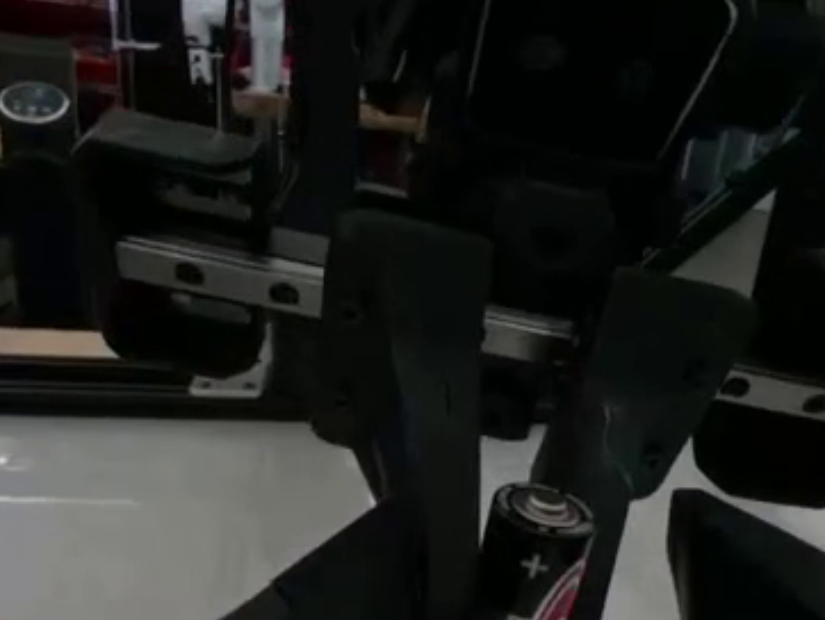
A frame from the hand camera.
> Want the battery at (538, 525) farther from the image centre? Push it from which side, right or left?
a: left b: right
a
> To slip past the battery at (538, 525) without contact, should the gripper travel along the left or right part of the frame?
a: right b: left
b
